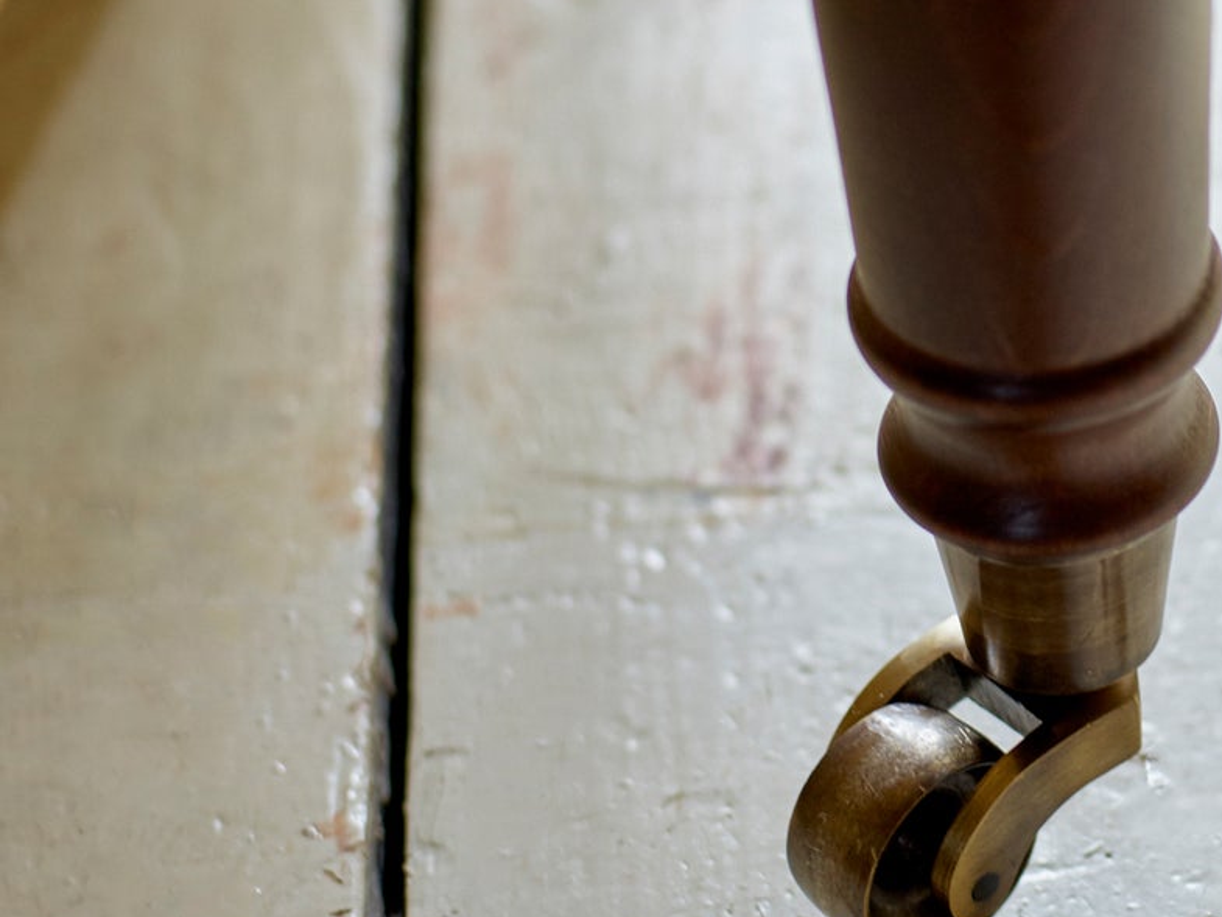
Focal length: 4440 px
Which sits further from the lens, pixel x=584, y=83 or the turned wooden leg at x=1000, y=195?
pixel x=584, y=83

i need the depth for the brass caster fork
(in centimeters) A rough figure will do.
about 57 centimeters

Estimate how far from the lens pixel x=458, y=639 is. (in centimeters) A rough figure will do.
about 63 centimeters

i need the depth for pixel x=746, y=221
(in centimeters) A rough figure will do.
about 69 centimeters

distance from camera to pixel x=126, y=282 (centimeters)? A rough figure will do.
about 68 centimeters

